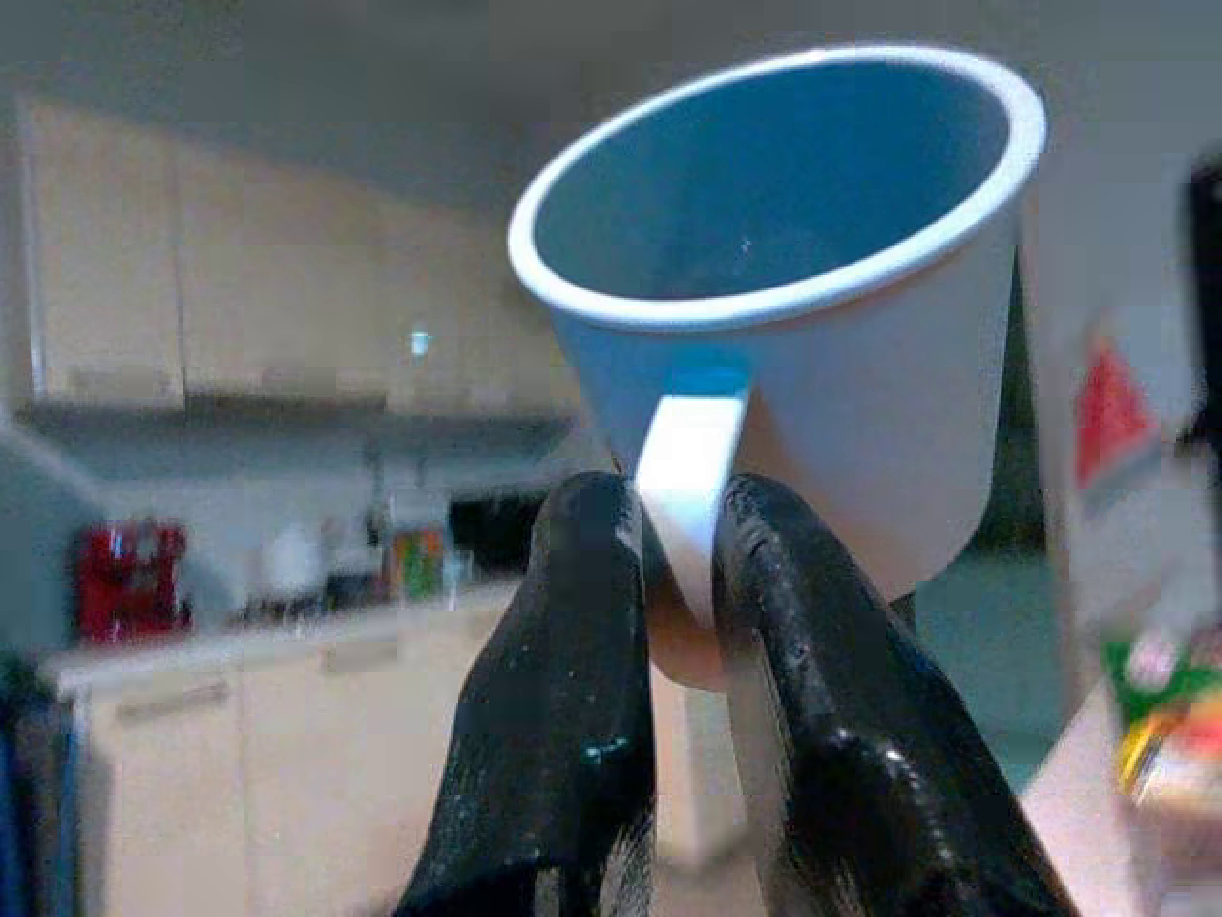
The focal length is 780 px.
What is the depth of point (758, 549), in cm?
7.5
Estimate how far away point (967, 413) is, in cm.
12.8
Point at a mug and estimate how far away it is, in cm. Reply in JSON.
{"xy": [732, 333], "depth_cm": 10.1}
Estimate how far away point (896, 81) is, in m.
0.133
